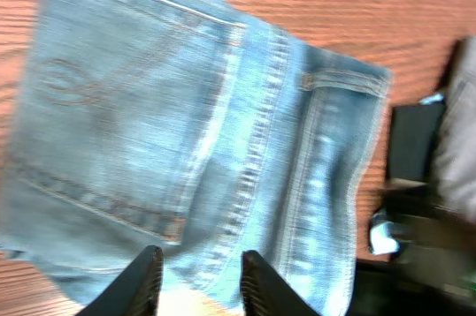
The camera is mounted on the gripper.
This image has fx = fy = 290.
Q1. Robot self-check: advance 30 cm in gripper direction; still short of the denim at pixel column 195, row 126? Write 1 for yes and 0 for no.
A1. 0

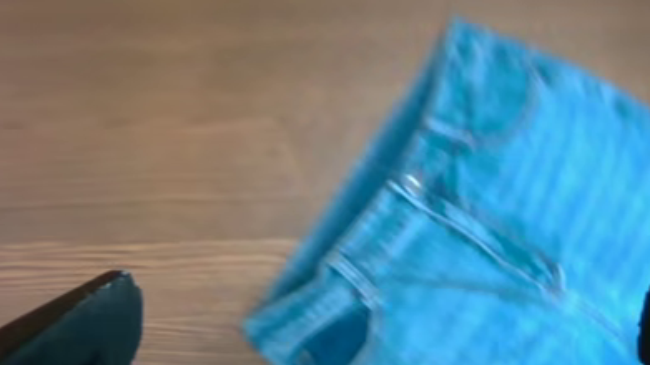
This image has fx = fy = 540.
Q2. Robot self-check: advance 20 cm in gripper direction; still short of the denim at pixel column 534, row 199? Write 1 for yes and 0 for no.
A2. 1

